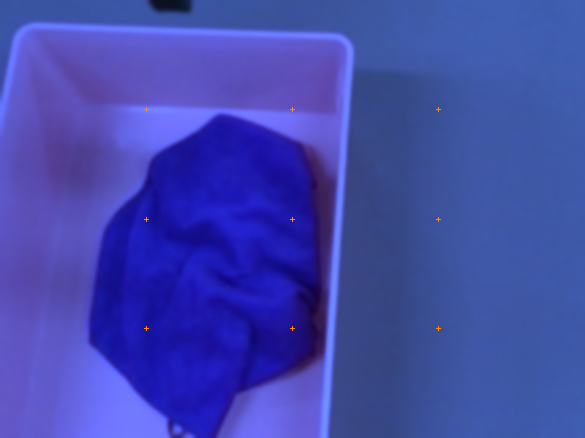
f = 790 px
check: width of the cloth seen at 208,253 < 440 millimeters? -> Yes
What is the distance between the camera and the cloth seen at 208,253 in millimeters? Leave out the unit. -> 593
